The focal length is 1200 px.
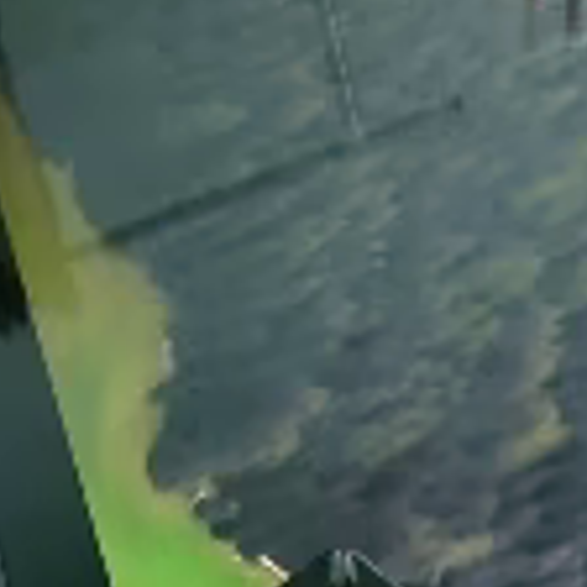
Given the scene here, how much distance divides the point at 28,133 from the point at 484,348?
284mm

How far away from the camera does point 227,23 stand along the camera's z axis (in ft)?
2.241

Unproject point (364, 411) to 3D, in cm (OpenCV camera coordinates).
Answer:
(3.0, 5.0, 50.9)

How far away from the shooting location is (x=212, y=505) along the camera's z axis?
495mm

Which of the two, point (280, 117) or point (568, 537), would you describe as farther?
point (280, 117)

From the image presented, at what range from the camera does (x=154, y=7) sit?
2.306 feet

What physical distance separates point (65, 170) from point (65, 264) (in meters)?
0.064

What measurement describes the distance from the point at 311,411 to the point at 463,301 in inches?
3.38

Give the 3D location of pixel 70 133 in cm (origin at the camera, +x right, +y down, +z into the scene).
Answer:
(-11.7, -8.3, 65.2)

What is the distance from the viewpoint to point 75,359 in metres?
0.557

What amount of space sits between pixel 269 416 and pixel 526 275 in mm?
133

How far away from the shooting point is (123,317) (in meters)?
0.567

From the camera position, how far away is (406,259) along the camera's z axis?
55.8cm

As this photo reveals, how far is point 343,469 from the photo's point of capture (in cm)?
49.2

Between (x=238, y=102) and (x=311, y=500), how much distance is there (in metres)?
0.243

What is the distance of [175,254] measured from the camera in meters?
0.584

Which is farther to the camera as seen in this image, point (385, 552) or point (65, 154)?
point (65, 154)

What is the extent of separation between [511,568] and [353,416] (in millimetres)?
97

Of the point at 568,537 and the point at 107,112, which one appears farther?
the point at 107,112

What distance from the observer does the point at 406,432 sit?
49.8cm

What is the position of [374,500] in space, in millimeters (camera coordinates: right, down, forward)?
(33, 83, 480)
